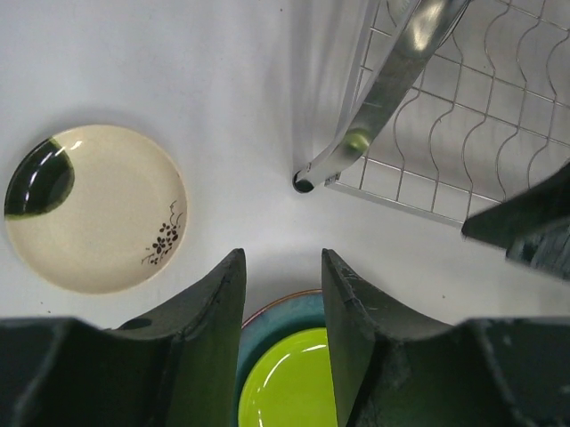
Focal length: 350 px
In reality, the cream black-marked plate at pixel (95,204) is 151 millimeters wide.
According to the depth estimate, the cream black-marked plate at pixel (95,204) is 317 millimeters from the camera.
